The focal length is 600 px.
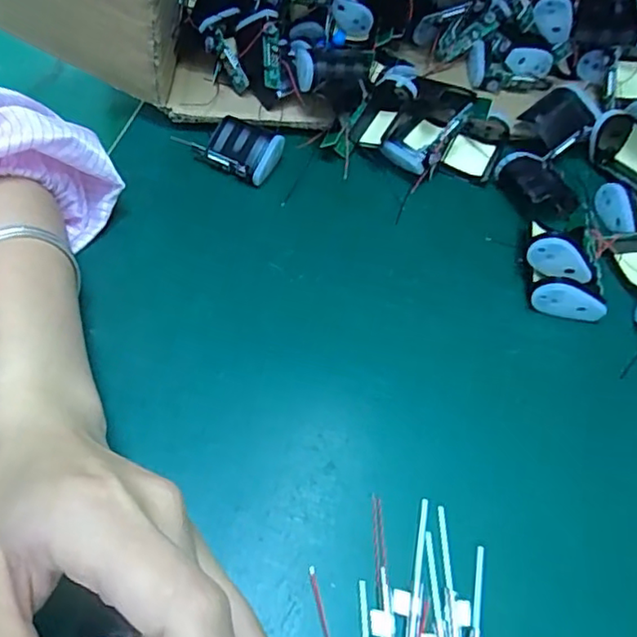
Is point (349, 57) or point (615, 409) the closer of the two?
point (615, 409)

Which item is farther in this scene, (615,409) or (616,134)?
(616,134)

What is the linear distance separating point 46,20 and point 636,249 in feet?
1.32

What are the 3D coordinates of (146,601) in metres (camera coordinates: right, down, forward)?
(-0.040, 0.063, 0.136)

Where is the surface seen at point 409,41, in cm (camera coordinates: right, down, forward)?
(6.3, -20.6, 45.2)

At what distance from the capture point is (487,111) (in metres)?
0.40

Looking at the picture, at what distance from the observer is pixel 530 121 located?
1.360ft

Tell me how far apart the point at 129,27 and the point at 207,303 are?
0.586 ft

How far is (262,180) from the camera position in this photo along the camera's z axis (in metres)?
0.38

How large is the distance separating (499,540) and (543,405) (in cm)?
7.5

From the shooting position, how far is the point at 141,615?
0.14 meters

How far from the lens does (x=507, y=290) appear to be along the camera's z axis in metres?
0.36

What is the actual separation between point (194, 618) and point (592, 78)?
0.45m

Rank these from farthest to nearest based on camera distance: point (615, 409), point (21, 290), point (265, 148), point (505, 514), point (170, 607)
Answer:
point (265, 148), point (615, 409), point (505, 514), point (21, 290), point (170, 607)

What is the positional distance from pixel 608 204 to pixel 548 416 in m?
0.15

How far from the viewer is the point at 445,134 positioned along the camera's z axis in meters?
0.38

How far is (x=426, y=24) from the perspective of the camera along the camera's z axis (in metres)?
0.43

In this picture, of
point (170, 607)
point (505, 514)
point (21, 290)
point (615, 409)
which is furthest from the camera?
point (615, 409)

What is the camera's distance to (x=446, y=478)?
29.1cm

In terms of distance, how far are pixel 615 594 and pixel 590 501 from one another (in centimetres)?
3.7

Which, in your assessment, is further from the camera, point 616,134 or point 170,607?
point 616,134

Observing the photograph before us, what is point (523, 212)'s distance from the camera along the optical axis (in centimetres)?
39.1

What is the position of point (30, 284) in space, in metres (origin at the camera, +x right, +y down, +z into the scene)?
(-0.130, -0.015, 0.252)
